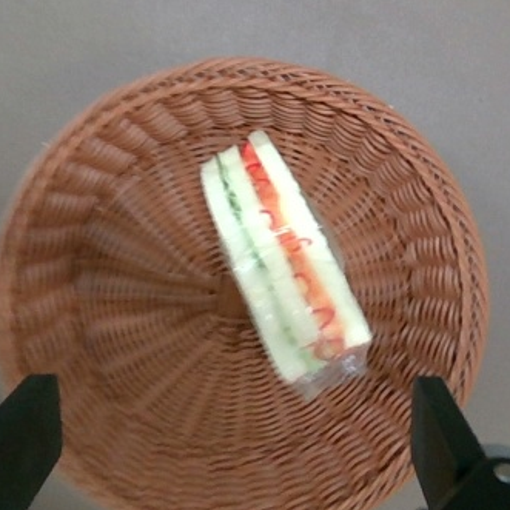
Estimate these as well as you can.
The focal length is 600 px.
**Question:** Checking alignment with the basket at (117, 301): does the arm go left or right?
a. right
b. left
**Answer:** b

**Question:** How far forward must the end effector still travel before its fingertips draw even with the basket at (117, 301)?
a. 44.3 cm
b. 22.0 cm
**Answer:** b

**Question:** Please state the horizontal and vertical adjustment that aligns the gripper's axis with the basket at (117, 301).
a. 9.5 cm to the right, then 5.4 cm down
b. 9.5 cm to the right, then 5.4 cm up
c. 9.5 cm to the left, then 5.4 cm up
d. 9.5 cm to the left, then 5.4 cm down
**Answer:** d

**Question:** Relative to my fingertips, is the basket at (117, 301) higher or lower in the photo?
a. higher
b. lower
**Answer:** a

